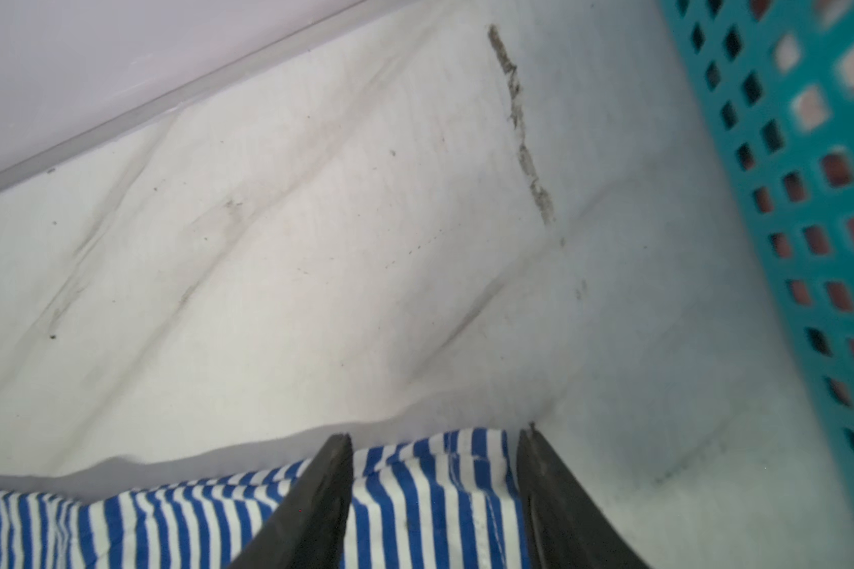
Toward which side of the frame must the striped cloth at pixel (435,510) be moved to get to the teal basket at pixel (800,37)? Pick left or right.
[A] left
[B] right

[B] right

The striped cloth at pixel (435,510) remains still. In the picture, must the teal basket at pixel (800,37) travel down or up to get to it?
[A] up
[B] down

[B] down

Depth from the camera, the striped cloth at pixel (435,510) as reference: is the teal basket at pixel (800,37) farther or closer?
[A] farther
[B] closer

[B] closer

